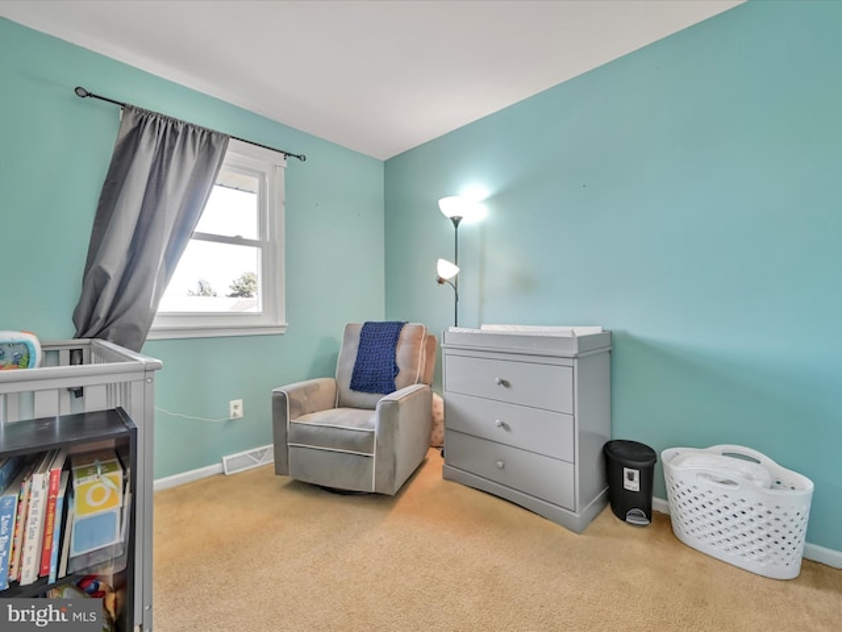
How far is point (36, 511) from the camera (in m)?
0.871
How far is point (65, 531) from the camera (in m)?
0.910
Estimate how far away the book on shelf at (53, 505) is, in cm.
88.8
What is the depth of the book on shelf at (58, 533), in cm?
89.7
